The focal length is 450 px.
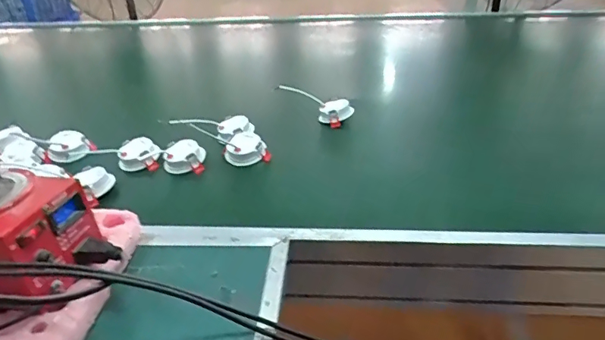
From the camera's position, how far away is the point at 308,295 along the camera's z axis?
66.1cm

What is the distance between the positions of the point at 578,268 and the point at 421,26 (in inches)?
48.68

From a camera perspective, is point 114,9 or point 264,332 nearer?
point 264,332

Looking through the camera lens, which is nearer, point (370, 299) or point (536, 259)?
point (536, 259)

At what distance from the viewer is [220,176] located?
802mm

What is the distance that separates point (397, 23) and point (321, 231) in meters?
1.210

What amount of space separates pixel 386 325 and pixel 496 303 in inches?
19.16

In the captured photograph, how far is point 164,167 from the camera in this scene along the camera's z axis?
30.93 inches

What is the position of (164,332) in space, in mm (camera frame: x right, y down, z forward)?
(-143, 168, 468)

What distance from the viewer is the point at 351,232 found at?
0.601 meters

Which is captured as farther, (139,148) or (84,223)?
(139,148)

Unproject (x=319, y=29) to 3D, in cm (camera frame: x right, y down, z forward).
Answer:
(6.5, -53.6, 173.4)

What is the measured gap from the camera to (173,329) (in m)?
0.471

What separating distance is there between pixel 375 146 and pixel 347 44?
92.2cm

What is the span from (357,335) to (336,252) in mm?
577

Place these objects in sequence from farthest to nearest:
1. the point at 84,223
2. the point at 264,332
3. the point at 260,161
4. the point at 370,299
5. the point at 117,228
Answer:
the point at 260,161 → the point at 370,299 → the point at 117,228 → the point at 84,223 → the point at 264,332

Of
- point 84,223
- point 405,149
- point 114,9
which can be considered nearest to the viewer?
point 84,223

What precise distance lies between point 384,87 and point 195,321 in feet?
5.522

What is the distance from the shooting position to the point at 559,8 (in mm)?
1426

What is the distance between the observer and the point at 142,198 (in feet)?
2.530

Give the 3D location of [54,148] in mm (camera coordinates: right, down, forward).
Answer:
(-452, -39, 828)

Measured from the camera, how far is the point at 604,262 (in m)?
0.575

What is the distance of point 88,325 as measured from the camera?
47.9 cm
